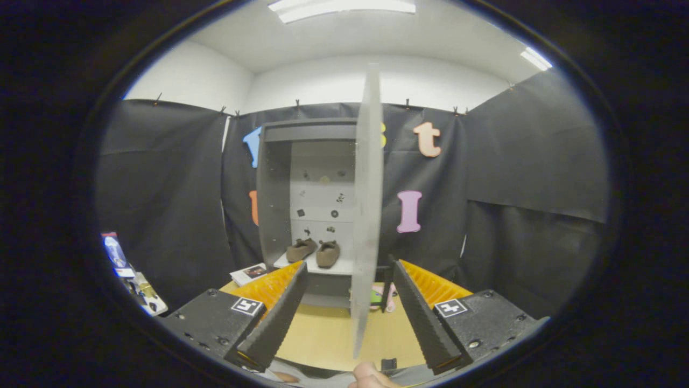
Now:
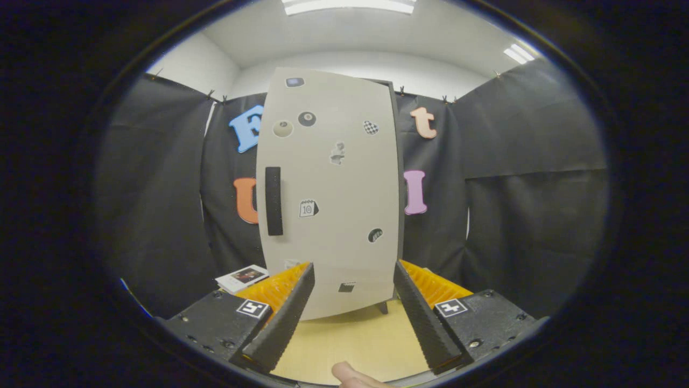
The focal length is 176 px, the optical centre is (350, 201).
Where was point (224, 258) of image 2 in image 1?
[241, 256]
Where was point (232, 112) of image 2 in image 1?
[245, 128]
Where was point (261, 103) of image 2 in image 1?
[269, 121]
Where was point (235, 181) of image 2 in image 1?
[250, 192]
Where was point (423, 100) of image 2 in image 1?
[430, 113]
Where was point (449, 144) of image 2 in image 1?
[454, 161]
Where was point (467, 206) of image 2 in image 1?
[465, 227]
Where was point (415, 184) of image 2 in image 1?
[410, 204]
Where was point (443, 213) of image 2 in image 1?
[439, 230]
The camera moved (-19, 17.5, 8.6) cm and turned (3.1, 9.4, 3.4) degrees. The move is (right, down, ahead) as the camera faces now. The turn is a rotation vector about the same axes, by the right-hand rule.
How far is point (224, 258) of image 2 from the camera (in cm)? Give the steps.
Match in image 1: (241, 256)
Lens distortion: too large to triangulate
Depth by eye ≈ 90.3 cm
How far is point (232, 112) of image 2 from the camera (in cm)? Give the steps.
Match in image 1: (245, 128)
Lens distortion: too large to triangulate
Depth by eye ≈ 87.6 cm
